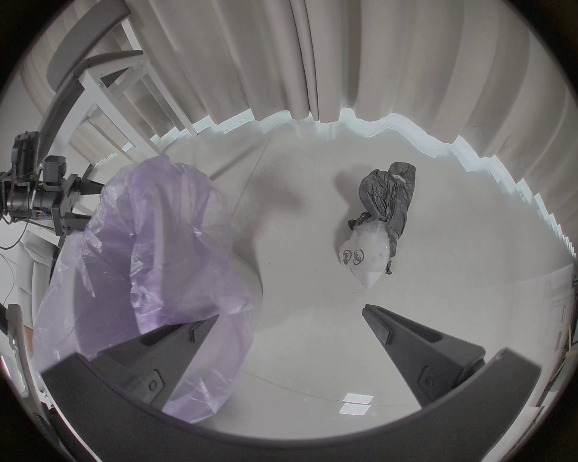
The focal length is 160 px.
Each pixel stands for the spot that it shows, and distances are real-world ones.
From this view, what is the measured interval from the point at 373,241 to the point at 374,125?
43.8cm

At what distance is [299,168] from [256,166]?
0.12 meters

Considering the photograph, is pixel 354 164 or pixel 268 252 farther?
pixel 354 164

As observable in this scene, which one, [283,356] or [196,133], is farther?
[196,133]

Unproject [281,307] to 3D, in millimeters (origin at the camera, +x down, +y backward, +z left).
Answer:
(139, -268, 13)

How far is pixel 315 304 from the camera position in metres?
0.26

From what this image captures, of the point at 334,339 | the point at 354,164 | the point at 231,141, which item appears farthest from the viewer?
the point at 231,141

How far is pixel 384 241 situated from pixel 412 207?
0.563 ft

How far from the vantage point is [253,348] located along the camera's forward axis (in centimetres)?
24.5

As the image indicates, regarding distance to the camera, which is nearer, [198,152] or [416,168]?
[416,168]

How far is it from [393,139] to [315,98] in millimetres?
264

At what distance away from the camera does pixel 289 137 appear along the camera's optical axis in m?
0.44

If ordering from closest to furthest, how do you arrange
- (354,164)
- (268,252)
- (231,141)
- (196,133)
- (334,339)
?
(334,339)
(268,252)
(354,164)
(231,141)
(196,133)

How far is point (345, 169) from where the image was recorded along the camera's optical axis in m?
0.36

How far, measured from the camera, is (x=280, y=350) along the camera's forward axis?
0.774 feet

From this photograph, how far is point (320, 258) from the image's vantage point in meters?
0.29

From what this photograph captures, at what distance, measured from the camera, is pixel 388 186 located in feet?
0.69

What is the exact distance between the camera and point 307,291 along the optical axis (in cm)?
27.2

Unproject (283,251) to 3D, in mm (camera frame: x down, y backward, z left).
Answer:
(39, -308, 9)

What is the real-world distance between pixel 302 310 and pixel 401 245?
0.746 ft

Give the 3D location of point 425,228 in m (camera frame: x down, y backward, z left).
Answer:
(-0.008, -0.268, -0.296)

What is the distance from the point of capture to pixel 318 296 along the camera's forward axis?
0.26m

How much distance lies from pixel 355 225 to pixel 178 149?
772 millimetres
